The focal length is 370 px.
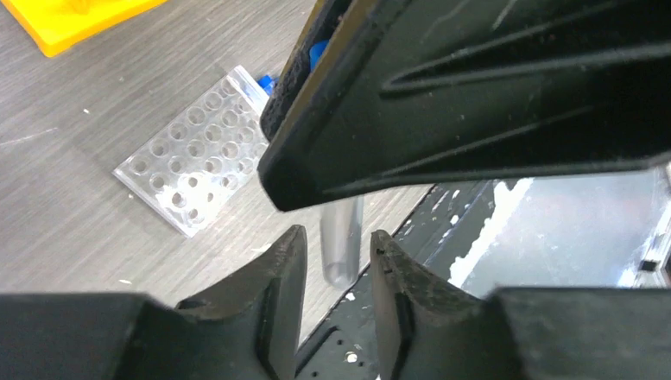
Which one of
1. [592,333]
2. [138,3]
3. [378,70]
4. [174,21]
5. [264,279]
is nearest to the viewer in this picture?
[592,333]

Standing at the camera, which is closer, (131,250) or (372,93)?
(372,93)

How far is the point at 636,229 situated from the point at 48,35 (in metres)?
0.969

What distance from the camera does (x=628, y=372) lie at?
3.0 cm

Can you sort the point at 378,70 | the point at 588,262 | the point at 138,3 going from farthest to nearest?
the point at 588,262 > the point at 138,3 > the point at 378,70

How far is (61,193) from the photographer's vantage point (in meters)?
0.283

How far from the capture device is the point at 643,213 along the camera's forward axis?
0.763 m

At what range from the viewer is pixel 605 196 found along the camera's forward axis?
2.250 ft

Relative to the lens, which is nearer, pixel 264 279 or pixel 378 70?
pixel 378 70

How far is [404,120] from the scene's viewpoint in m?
0.071

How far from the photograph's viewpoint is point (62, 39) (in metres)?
0.272

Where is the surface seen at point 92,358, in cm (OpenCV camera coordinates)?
(-2.0, 1.4, 3.1)

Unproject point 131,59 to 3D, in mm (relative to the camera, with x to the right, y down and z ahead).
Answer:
(-167, -107, 306)

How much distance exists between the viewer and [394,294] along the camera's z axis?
0.270ft

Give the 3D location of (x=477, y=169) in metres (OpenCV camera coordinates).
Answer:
(0.029, -0.004, 0.075)

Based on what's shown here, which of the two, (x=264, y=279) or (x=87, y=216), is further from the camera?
(x=87, y=216)

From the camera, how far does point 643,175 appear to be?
763 mm

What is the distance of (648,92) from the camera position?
64 millimetres

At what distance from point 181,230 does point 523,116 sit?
0.305 meters

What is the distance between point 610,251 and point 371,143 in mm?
816

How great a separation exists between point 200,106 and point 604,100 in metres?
0.314

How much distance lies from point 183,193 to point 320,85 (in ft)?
0.945
